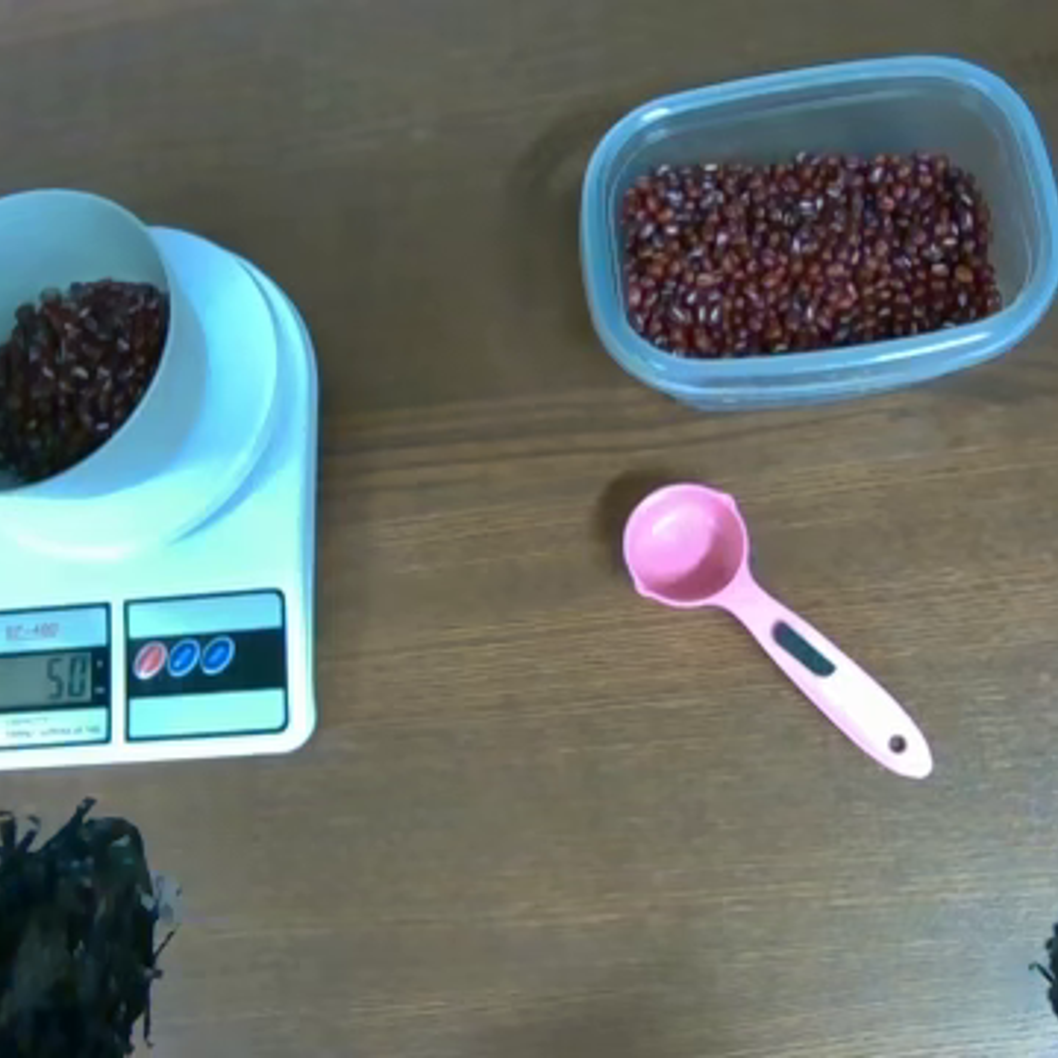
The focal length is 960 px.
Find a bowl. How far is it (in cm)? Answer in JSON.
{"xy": [906, 104], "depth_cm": 35.1}
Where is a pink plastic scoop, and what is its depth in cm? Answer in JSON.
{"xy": [683, 539], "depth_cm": 37.6}
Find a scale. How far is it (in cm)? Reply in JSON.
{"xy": [130, 606], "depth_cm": 38.0}
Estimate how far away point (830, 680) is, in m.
0.348
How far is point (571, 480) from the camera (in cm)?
39.4
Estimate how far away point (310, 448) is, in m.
0.393
